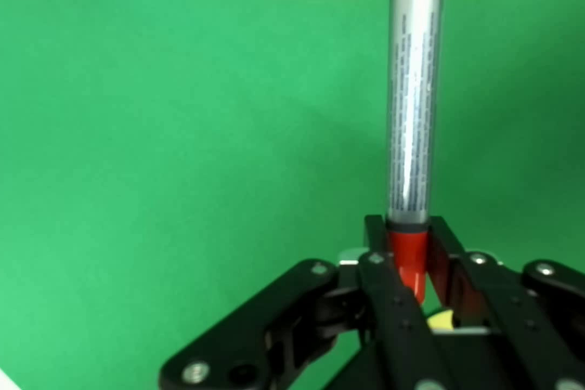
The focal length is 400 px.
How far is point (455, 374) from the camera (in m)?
0.083
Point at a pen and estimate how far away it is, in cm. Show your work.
Pixel: (412, 119)
Endpoints: (389, 151), (430, 152)
Size in pixels = √((430 − 389)² + (152 − 151)²) = 41 px
Actual size ≈ 1.5 cm
Distance from the camera = focal length × actual size / size in pixels = 400 × 1.5 / 41 = 14.6 cm
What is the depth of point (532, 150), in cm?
26.1
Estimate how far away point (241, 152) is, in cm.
28.1
